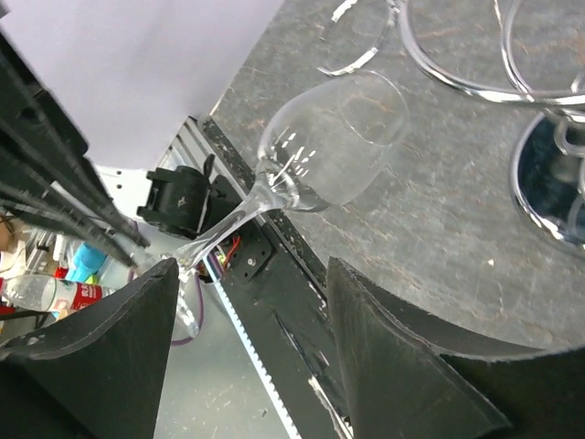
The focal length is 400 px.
1. Please tell me the depth of the spot at 483,36 as seen from the camera.
Options: 1228 mm | 856 mm | 597 mm | 417 mm
417 mm
2. Could you tell me how far apart the spot at 282,419 and the spot at 483,36 really are?
Options: 210 mm | 97 mm | 457 mm | 44 mm
457 mm
3. I want to know how far the spot at 472,251 is from the camera.
Options: 726 mm | 367 mm
367 mm
4. Determine the distance from the spot at 458,105 to the spot at 106,412.
Options: 1011 mm | 654 mm | 423 mm | 1563 mm
423 mm
5. Determine whether the spot at 282,419 is located at a distance greater than 200 mm from the camera.
Options: Yes | No
Yes
6. Tell me the distance from the camera to the spot at 247,307.
Options: 525 mm | 1084 mm | 754 mm
525 mm
7. how far is it the spot at 472,251 to the spot at 247,307
Options: 457 mm | 285 mm
285 mm
